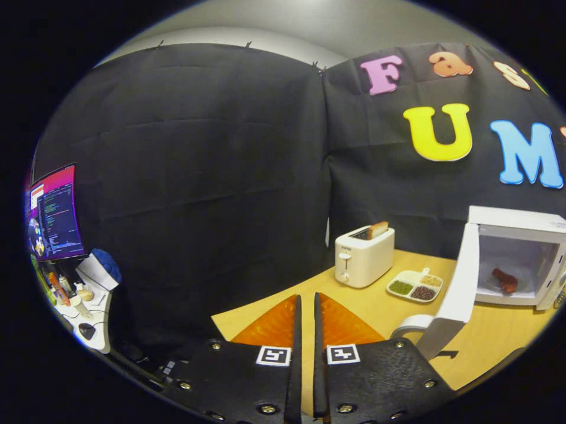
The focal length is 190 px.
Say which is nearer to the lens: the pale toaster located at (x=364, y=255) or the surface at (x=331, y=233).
the pale toaster located at (x=364, y=255)
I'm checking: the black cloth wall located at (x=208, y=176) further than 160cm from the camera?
no
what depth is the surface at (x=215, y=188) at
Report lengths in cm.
around 73.7cm
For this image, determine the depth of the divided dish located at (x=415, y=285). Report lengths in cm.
around 41.3cm
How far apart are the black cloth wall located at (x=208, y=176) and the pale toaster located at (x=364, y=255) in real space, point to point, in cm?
around 64.1cm
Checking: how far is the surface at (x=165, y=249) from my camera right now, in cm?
around 64.9cm
